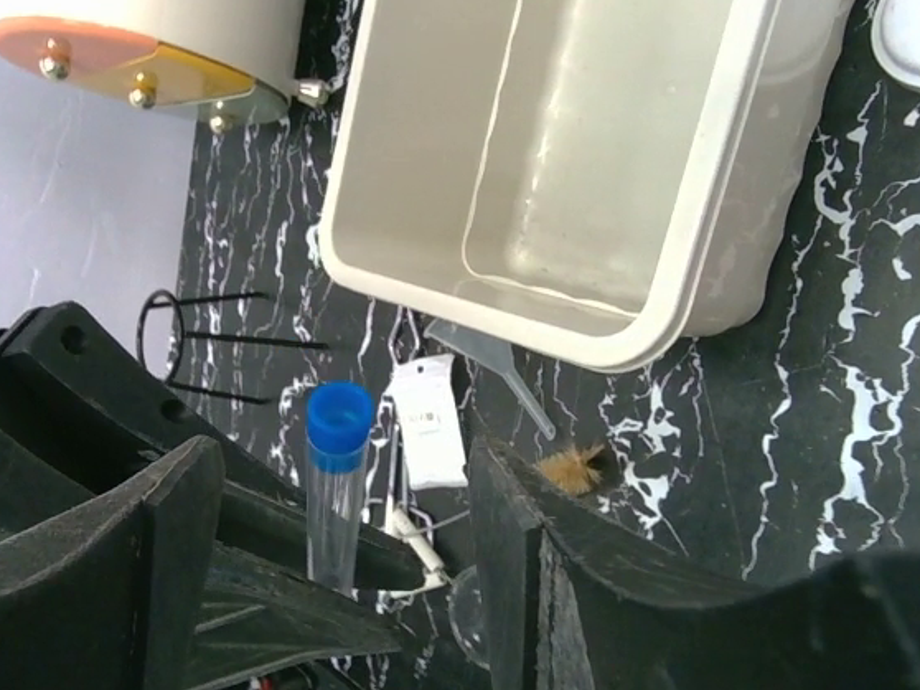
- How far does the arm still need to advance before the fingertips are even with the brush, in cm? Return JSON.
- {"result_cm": 14.2}
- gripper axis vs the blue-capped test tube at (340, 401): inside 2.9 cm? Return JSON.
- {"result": true}
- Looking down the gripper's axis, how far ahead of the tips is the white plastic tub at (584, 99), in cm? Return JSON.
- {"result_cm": 32.7}
